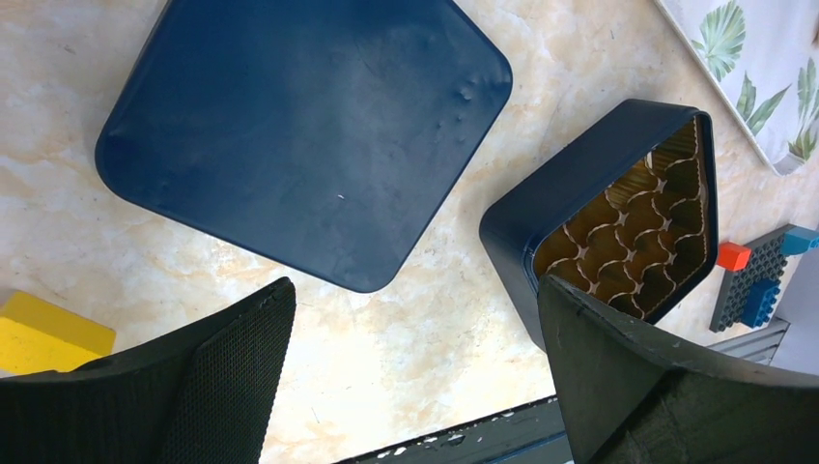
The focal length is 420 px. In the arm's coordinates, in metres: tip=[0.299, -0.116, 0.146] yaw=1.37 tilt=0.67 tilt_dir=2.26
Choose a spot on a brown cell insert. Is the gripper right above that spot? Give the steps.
Brown cell insert: pixel (627, 250)
Spot straight below the gripper: (325, 198)
Offset right in the picture: about 0.239 m
Offset up in the picture: about -0.066 m
Picture right, in the arm's axes = (cos(yaw), sin(yaw)) = (cos(1.37), sin(1.37)) = (0.199, 0.980)
Picture up, in the arm's axes = (-sin(yaw), cos(yaw)) = (-0.980, 0.199)
Move = offset right * picture right + offset up * picture up = 0.239 * (0.199, 0.980) + (-0.066) * (-0.980, 0.199) = (0.112, 0.221) m
Goal = tip + move = (0.299, -0.116) + (0.112, 0.221) = (0.411, 0.105) m
Distance to move = sqrt(0.112^2 + 0.221^2) = 0.248 m
Lined up (within 0.02 m)? 0.248 >= 0.02, so no
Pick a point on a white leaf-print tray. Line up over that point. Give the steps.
White leaf-print tray: pixel (748, 38)
Spot straight below the gripper: (325, 198)
Offset right in the picture: about 0.392 m
Offset up in the picture: about 0.103 m
Picture right, in the arm's axes = (cos(yaw), sin(yaw)) = (cos(1.37), sin(1.37)) = (0.199, 0.980)
Picture up, in the arm's axes = (-sin(yaw), cos(yaw)) = (-0.980, 0.199)
Move = offset right * picture right + offset up * picture up = 0.392 * (0.199, 0.980) + 0.103 * (-0.980, 0.199) = (-0.023, 0.405) m
Goal = tip + move = (0.299, -0.116) + (-0.023, 0.405) = (0.276, 0.289) m
Distance to move = sqrt((-0.023)^2 + 0.405^2) = 0.406 m
Lined up before moving (within 0.02 m)? 0.406 >= 0.02, so no
